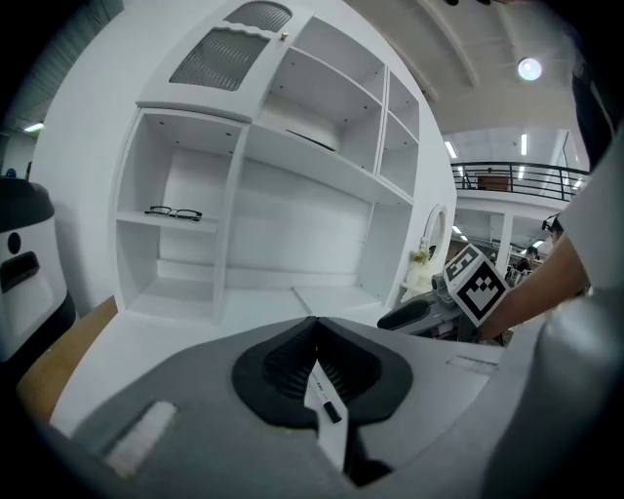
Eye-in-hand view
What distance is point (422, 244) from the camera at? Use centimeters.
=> Roughly 120.9 centimeters from the viewpoint.
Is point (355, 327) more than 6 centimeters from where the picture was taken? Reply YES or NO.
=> YES
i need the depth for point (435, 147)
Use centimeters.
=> Roughly 111.4 centimeters from the viewpoint.
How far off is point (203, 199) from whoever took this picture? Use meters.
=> I'd estimate 0.443 meters.
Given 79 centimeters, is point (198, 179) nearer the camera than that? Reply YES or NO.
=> YES
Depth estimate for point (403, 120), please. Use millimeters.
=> 611 millimeters from the camera.
